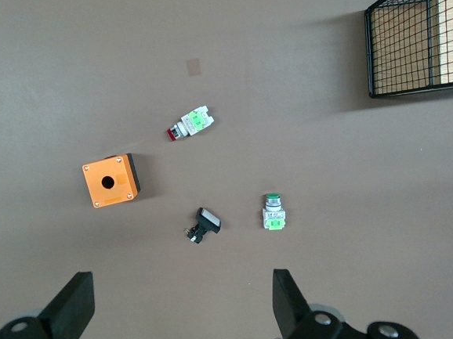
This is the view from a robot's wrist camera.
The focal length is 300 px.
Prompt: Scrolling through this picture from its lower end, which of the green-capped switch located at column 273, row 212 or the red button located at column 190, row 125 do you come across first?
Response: the green-capped switch

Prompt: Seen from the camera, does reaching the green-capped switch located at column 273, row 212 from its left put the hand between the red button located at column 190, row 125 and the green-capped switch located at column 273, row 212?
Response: yes

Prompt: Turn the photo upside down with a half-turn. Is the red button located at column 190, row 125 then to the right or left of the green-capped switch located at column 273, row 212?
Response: right

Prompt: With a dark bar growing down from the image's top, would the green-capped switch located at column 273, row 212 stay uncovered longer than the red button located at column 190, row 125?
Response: yes

